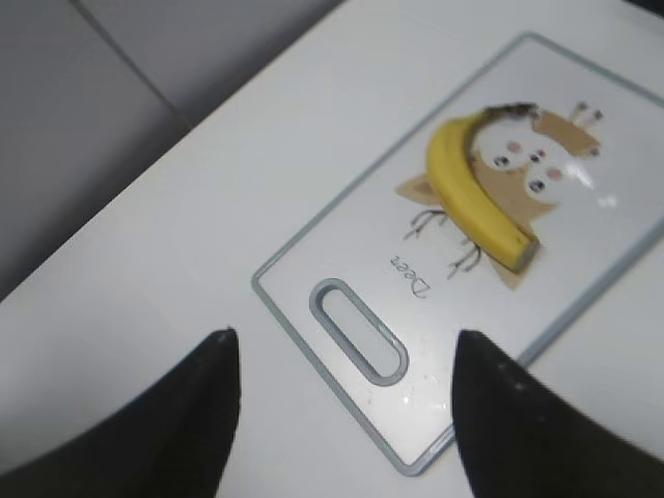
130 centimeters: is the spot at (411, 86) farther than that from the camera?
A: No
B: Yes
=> A
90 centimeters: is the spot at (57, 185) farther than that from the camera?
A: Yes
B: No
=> B
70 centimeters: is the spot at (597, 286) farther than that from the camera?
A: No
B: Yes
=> A
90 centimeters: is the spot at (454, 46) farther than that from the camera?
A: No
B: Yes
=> A
